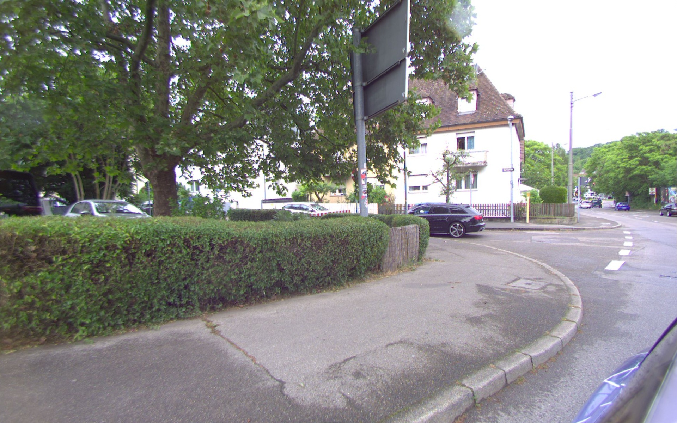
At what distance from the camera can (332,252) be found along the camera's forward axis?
208 inches

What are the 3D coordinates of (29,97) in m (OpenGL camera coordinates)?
(-5.55, 1.94, -6.38)

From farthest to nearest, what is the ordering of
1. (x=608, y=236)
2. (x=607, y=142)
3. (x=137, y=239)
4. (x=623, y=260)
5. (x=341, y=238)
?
(x=607, y=142) → (x=608, y=236) → (x=623, y=260) → (x=341, y=238) → (x=137, y=239)

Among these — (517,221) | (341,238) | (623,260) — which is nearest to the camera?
(341,238)

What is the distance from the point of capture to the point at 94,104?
6447 millimetres

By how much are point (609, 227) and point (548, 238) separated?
833 centimetres

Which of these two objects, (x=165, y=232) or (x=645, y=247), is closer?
(x=165, y=232)

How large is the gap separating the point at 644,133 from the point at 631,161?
4570 millimetres

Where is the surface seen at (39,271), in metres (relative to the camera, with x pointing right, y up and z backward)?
(-2.63, -0.55, -3.13)

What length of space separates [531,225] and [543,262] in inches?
472

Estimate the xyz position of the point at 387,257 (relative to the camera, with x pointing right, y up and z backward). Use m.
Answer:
(1.04, -0.92, -6.78)

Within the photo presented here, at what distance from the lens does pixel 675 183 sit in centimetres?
4965

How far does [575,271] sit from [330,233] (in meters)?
6.22

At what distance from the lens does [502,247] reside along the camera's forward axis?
11966 mm

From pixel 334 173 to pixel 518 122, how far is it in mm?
20146

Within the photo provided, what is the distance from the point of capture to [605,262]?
348 inches

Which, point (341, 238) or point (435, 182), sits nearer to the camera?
point (341, 238)

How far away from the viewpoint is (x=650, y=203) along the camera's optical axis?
58288mm

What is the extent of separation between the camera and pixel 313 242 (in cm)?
501

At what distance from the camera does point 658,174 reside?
50.7 metres

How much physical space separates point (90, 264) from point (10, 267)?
0.55 m

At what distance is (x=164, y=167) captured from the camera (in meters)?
8.94

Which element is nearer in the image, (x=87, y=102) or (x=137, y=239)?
(x=137, y=239)
